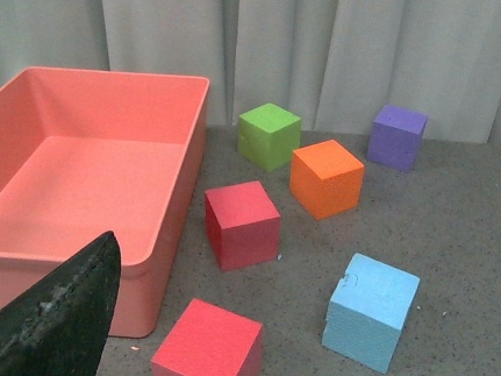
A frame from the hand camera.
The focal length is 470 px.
Q1. In the picture from the camera on the wrist, what's the up/down difference between the blue block at (x=373, y=297) and the gripper's direction line?
A1. down: 20.9cm

Q2. What is the current distance between the fingertips and the orange cube at (x=327, y=175)?
A2. 41.1cm

Q3. I want to know how far the blue block at (x=373, y=297) is from the camera.
A3. 37.0cm

Q4. In image terms, is the blue block at (x=373, y=297) left of the end effector?
A4. no

